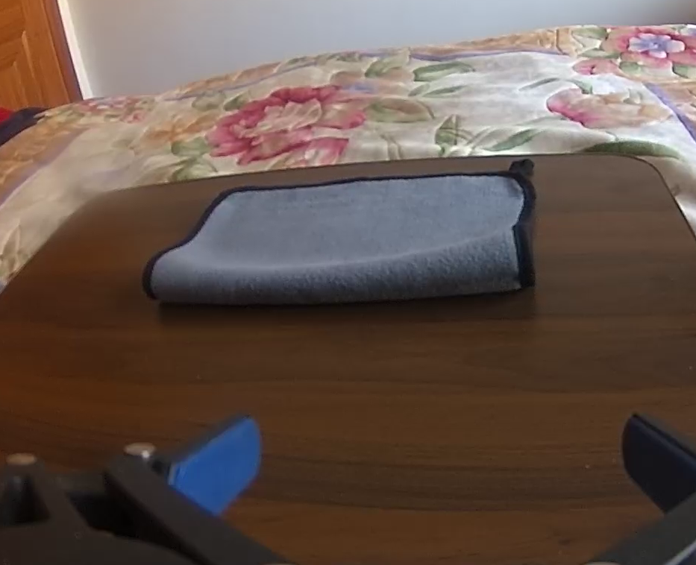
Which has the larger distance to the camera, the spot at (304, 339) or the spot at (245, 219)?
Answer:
the spot at (245, 219)
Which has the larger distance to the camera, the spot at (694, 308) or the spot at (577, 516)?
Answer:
the spot at (694, 308)
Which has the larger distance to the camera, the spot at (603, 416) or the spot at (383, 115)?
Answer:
the spot at (383, 115)
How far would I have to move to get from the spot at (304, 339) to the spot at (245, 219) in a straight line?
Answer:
roughly 177mm
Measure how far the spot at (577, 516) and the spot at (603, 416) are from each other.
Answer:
roughly 64mm
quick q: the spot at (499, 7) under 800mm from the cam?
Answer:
no
